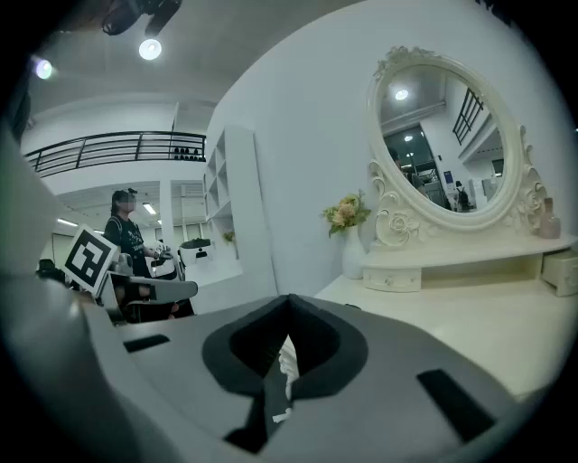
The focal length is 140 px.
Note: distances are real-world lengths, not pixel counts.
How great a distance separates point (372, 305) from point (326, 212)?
1.217ft

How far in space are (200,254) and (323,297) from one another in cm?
197.1

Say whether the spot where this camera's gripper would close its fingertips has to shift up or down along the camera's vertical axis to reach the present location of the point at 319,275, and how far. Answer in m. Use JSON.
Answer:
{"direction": "down", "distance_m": 0.189}

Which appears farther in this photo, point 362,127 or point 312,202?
point 312,202

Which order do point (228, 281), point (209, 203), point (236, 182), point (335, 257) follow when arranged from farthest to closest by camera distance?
point (209, 203)
point (236, 182)
point (228, 281)
point (335, 257)

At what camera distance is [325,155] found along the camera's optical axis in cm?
58.8

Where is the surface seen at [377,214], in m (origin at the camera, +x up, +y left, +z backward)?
(0.055, -0.313, -0.425)

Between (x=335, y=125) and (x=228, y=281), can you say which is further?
(x=228, y=281)

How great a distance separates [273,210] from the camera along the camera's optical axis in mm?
925

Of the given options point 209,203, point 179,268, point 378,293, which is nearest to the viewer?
point 378,293

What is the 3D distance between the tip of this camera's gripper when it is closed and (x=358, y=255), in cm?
43.8

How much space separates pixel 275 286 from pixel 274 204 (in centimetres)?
61.0

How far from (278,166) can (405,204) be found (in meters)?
0.73

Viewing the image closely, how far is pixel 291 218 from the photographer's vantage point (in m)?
0.81

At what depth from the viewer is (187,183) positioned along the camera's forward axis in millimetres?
2335

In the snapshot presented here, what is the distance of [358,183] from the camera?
19.66 inches

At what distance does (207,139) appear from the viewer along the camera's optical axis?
2.46 metres

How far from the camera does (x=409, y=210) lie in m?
0.35

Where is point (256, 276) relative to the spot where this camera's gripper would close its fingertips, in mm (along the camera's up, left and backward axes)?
(-269, 215, -809)

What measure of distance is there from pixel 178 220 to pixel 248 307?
4277 mm

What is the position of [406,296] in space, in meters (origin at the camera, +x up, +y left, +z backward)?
(-0.175, -0.314, -0.273)

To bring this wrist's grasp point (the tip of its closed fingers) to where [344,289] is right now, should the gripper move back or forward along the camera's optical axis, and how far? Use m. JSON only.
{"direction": "forward", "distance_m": 0.310}

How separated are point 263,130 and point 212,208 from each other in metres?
0.93

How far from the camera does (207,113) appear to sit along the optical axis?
2.66 meters

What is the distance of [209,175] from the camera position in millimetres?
1305

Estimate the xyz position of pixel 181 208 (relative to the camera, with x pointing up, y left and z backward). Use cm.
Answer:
(60.1, 294.5, -314.4)

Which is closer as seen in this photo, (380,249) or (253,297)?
(380,249)
